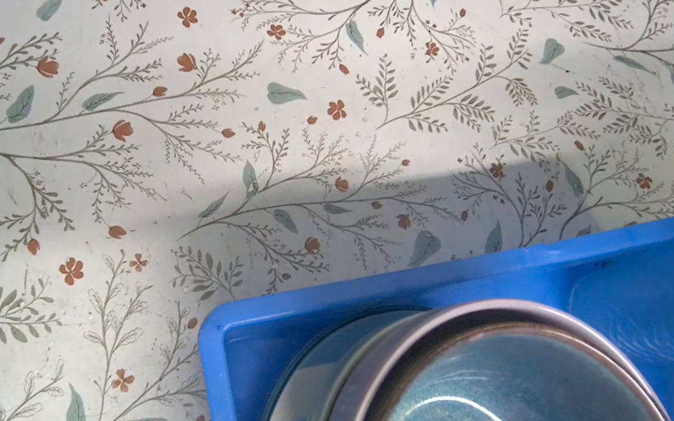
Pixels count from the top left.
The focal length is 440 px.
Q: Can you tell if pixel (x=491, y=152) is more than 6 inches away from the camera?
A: Yes
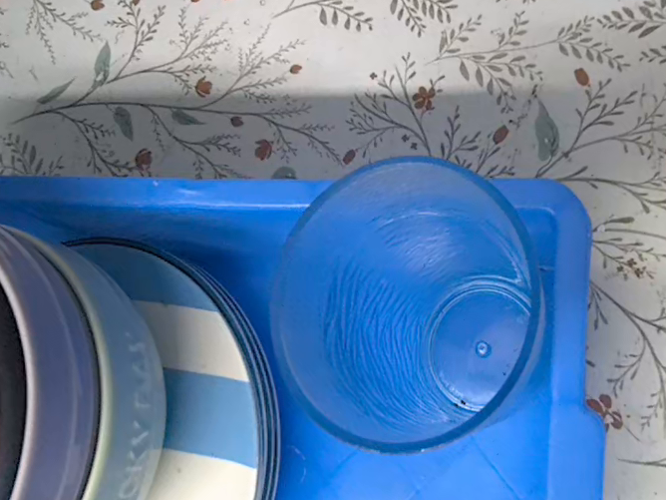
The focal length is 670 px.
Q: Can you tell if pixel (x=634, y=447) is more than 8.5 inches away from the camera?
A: Yes
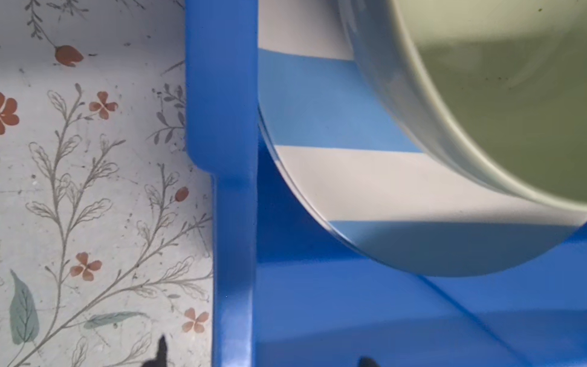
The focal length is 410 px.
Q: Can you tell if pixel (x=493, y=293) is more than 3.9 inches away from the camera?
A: Yes
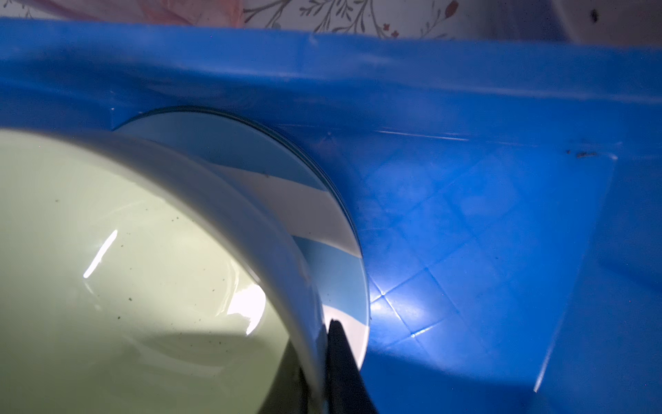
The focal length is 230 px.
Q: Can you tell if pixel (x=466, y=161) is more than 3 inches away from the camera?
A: Yes
